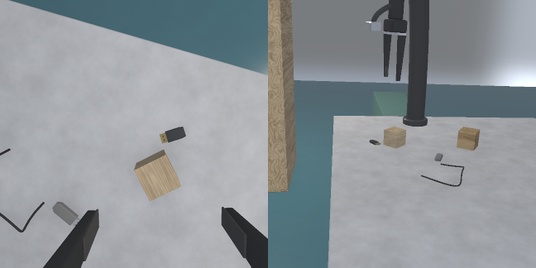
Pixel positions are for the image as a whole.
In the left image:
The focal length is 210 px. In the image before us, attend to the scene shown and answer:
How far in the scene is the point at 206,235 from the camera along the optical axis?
329 mm

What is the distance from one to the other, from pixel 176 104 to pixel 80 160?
6.70 inches

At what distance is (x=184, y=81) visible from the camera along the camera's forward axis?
0.314 metres

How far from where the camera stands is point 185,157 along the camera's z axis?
1.058 feet

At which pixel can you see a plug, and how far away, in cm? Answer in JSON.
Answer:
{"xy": [172, 135], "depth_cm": 31.3}

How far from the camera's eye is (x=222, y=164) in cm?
31.9

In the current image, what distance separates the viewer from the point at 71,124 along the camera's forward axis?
1.094 ft

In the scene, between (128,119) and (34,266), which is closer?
(128,119)

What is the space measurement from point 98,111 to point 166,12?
779mm

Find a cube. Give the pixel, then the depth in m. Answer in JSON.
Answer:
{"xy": [157, 175], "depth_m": 0.281}

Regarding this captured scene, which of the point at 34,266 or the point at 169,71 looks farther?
the point at 34,266

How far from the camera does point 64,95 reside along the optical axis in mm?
331

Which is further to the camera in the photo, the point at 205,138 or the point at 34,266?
the point at 34,266

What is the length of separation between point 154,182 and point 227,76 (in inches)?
7.32

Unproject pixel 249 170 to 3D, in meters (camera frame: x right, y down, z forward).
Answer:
(0.176, 0.055, 0.316)

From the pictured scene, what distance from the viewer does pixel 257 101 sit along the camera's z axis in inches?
12.09

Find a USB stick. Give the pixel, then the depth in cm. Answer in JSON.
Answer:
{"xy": [66, 213], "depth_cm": 33.5}

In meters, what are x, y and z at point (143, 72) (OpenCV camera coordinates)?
(0.014, -0.091, 0.318)

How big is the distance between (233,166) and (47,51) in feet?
1.075

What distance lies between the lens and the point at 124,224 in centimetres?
33.9
